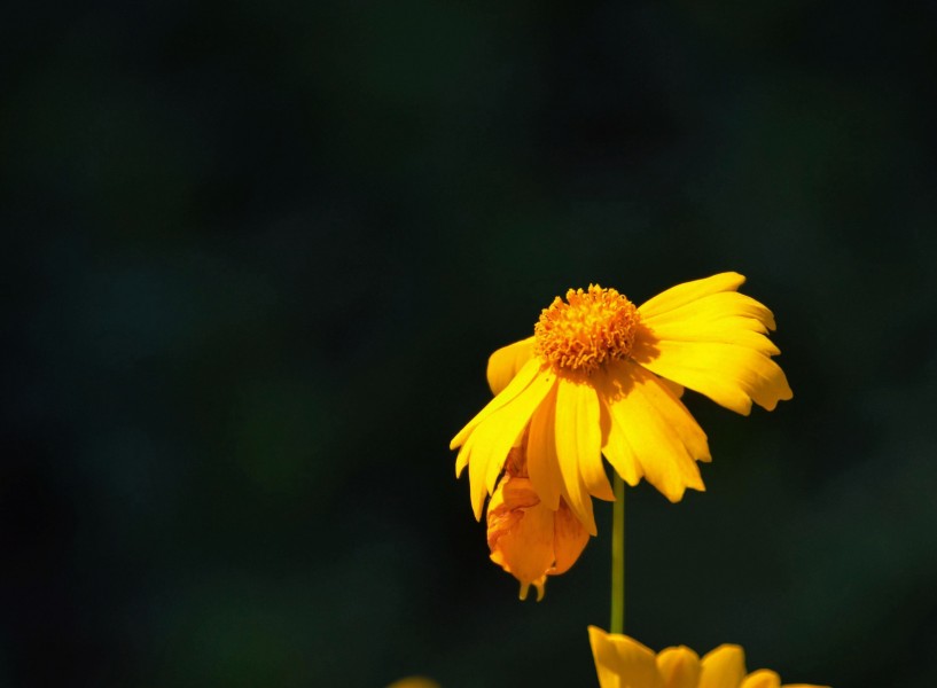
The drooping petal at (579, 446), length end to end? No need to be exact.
18 millimeters

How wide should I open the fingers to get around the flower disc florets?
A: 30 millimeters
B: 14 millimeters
B

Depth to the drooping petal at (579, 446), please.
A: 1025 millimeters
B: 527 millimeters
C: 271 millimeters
C

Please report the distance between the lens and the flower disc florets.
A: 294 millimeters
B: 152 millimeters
A

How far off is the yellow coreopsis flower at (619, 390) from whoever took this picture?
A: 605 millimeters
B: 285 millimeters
B

